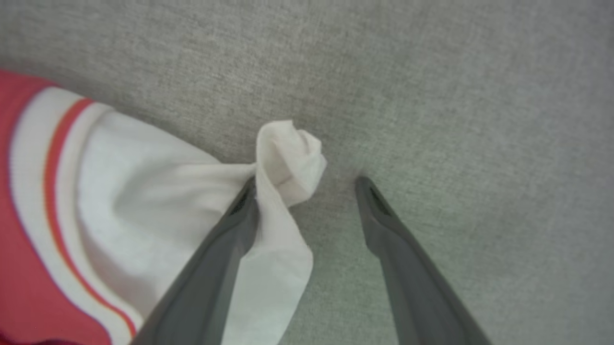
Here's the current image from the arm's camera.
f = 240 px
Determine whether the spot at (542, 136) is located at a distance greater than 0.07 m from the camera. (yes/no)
yes
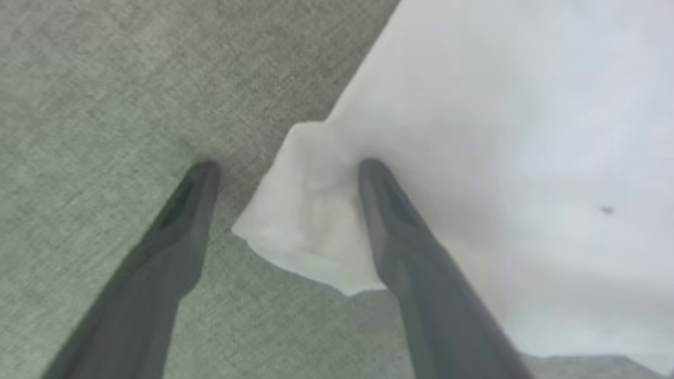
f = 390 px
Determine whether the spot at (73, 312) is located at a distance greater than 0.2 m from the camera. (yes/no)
no
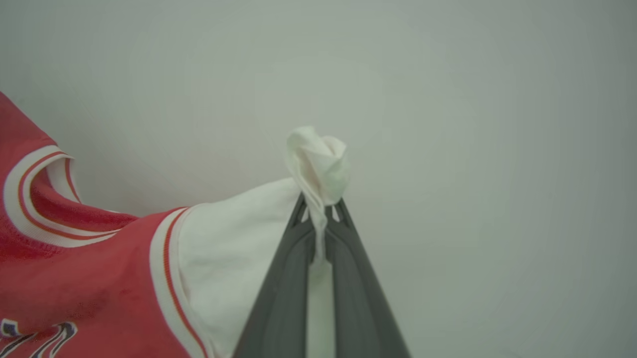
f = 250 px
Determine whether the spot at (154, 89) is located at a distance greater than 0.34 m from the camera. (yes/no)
no
